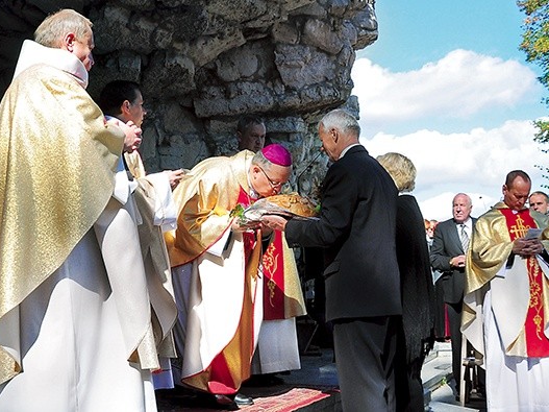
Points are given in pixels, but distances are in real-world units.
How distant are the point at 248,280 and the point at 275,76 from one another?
482cm

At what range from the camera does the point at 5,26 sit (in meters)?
9.02

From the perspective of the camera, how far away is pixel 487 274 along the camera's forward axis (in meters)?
6.75

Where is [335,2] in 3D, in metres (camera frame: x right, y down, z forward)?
(0.79, -2.60, 10.25)

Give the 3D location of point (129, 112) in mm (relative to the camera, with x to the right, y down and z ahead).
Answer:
(-802, -520, 4439)

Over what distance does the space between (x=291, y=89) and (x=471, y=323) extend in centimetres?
396

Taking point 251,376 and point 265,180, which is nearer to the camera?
point 265,180

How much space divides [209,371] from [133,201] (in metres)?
2.01

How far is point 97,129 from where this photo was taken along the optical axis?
3.26 metres

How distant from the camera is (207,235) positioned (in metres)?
5.27

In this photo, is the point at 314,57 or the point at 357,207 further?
the point at 314,57

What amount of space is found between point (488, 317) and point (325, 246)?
281cm

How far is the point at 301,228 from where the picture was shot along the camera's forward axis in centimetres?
463

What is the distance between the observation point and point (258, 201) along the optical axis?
514cm

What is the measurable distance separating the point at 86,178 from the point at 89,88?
5446mm

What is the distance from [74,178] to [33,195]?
17 cm

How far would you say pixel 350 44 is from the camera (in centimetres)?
1091

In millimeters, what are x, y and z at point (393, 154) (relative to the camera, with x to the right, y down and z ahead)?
(819, -352, 5514)

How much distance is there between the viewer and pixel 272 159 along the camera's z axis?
5.29m

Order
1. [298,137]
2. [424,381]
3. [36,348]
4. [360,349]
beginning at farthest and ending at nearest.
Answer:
[298,137], [424,381], [360,349], [36,348]

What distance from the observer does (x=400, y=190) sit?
541 centimetres

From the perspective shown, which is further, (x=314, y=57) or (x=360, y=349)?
(x=314, y=57)

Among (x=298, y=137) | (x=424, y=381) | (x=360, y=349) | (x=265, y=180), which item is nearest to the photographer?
(x=360, y=349)
